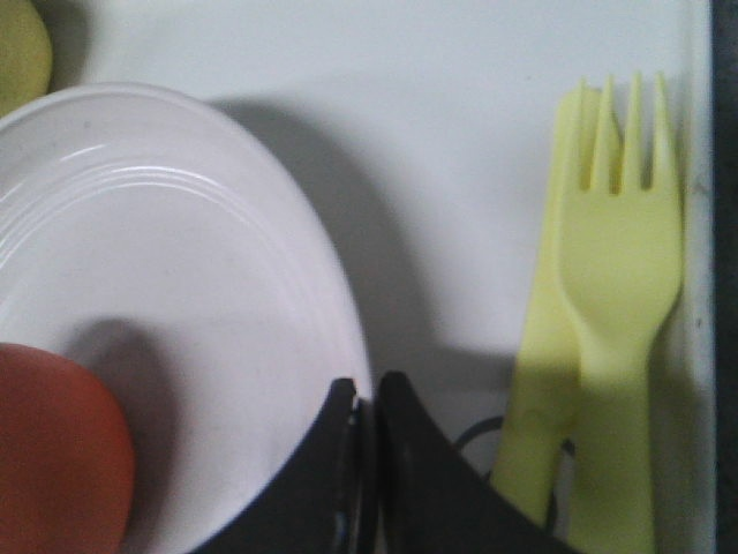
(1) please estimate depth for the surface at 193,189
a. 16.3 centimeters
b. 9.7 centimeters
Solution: a
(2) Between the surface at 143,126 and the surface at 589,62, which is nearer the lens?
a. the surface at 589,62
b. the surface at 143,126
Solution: a
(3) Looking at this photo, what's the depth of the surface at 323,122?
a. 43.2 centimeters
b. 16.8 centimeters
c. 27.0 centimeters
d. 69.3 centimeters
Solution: b
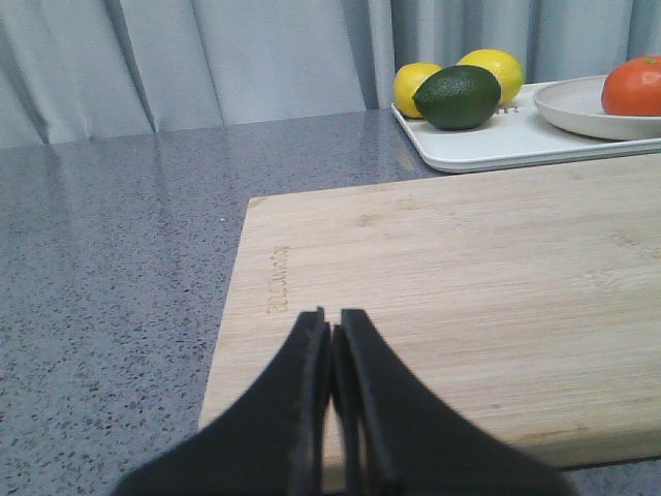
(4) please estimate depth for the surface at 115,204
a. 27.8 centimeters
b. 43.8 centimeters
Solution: b
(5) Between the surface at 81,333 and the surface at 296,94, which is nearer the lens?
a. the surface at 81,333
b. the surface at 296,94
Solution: a
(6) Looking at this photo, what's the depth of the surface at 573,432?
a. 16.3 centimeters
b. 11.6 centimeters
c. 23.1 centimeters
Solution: a
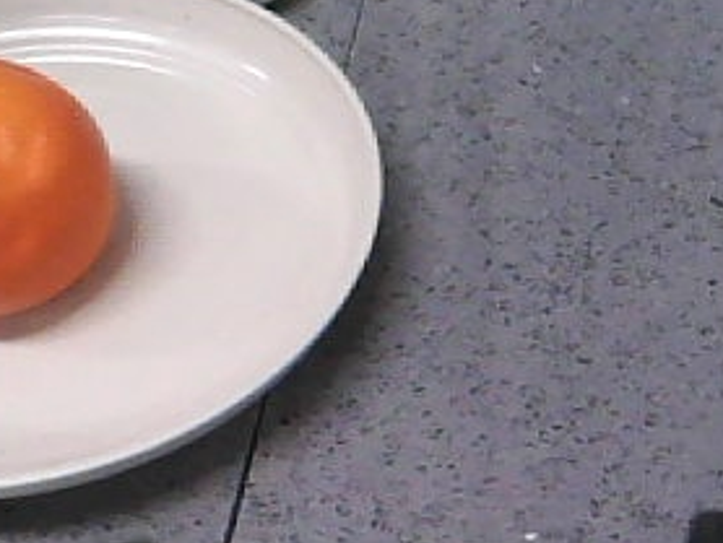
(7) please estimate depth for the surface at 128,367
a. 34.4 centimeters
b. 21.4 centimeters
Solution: a
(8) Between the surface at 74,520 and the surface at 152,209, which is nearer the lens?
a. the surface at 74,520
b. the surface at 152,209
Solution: a
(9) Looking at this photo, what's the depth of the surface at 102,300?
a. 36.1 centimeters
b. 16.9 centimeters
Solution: a
